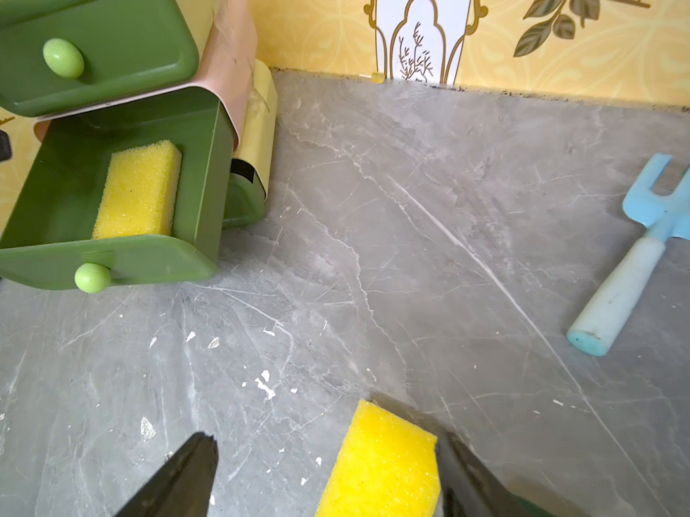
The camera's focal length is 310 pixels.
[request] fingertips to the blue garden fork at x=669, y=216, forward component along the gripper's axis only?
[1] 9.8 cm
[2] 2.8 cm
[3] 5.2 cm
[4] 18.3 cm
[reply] [4] 18.3 cm
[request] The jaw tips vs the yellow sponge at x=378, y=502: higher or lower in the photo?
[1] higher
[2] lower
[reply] [1] higher
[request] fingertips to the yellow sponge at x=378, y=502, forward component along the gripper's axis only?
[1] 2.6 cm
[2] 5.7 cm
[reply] [2] 5.7 cm
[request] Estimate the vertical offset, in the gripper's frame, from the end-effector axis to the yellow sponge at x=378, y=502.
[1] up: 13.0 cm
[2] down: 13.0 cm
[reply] [2] down: 13.0 cm
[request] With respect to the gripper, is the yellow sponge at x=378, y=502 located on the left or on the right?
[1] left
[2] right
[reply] [2] right
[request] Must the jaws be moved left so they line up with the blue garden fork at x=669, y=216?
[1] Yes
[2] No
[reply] [2] No
